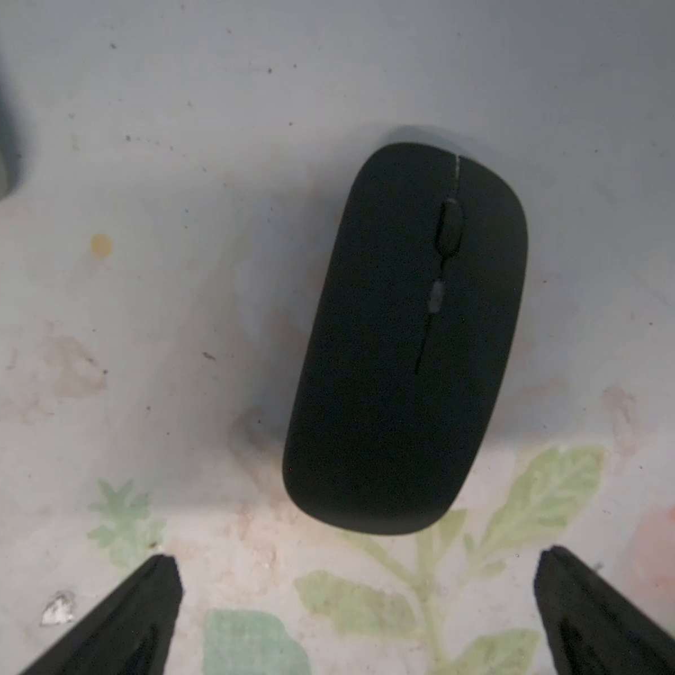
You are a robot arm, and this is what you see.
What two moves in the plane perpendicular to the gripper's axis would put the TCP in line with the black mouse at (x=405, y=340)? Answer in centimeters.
The in-plane displacement from the gripper axis to the black mouse at (x=405, y=340) amounts to 1.5 centimeters to the right and 4.2 centimeters up.

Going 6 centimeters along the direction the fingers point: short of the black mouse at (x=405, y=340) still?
no

